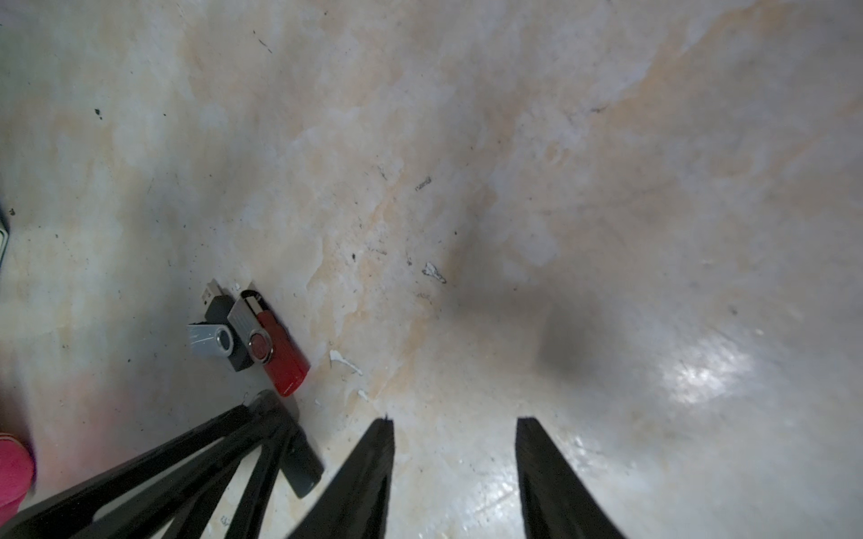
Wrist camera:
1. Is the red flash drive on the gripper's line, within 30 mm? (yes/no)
No.
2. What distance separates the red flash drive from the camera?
Roughly 151 mm.
